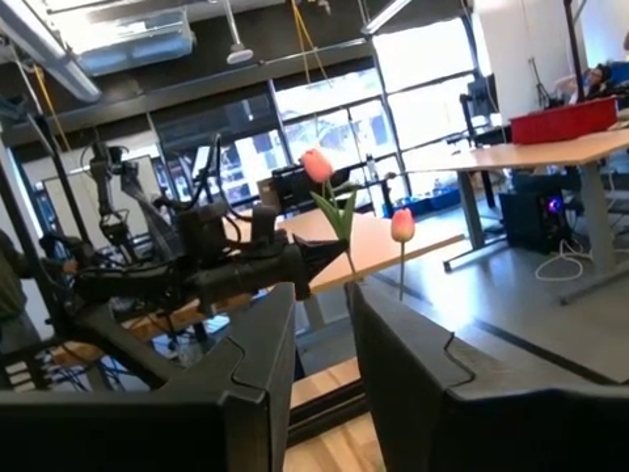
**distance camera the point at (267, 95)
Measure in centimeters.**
460.1

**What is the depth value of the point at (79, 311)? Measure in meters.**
0.674

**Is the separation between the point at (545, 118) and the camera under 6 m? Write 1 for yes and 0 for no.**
1

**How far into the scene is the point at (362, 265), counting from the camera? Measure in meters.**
1.559

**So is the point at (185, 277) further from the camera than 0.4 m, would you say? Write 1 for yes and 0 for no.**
1

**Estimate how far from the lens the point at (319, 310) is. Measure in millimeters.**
3131

